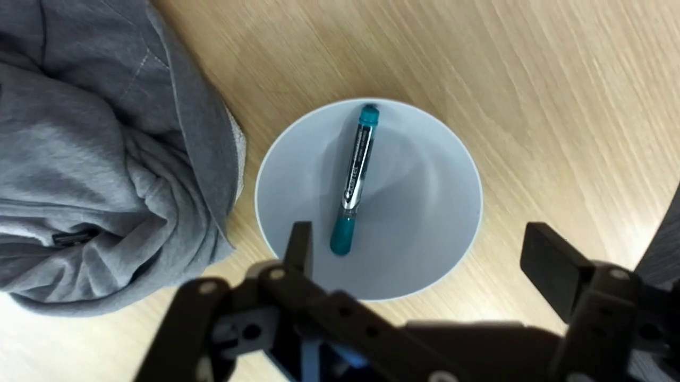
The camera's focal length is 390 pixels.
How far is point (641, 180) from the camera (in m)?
0.335
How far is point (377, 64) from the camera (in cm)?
31.0
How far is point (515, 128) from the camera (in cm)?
32.5
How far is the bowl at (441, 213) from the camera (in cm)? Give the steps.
Real size ≈ 17.3 cm
Edge pixels: (279, 135), (462, 258)
Apparent size = sqrt((462 - 279)^2 + (258 - 135)^2) = 220 px
Distance = focal length * real size / apparent size = 390 * 17.3 / 220 = 30.7 cm
